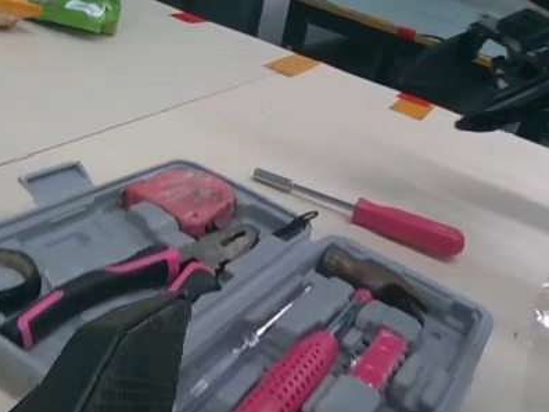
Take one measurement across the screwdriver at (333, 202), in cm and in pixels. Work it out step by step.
Real size ~ 17.2 cm
Opposite edges: (254, 175), (462, 247)
Size in the image = sqrt((462 - 254)**2 + (247 - 175)**2) = 220 px
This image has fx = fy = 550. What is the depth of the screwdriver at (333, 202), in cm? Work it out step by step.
Depth = focal length * real size / size in the image = 550 * 17.2 / 220 = 43.0 cm
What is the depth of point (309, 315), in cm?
29.0
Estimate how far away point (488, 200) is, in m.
0.529
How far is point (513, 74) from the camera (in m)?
0.409
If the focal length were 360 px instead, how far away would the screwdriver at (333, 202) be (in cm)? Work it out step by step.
Depth = focal length * real size / size in the image = 360 * 17.2 / 220 = 28.1 cm
